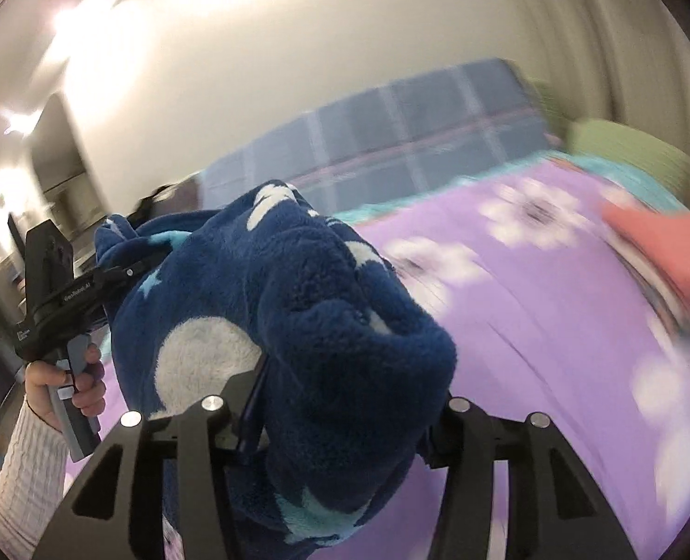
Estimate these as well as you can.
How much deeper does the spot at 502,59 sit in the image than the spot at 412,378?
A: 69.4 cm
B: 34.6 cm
A
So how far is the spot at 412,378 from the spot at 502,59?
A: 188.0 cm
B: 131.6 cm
B
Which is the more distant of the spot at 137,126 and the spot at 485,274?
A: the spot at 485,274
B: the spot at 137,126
B
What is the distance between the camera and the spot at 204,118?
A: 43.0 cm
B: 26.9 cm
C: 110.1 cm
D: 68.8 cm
C
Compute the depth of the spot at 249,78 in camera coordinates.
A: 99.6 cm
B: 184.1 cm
A
